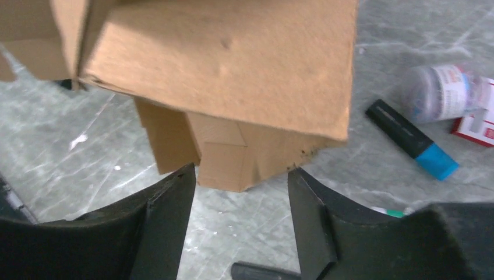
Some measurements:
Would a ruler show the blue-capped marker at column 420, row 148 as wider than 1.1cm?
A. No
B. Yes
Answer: B
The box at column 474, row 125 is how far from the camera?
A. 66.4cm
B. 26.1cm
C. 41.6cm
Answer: B
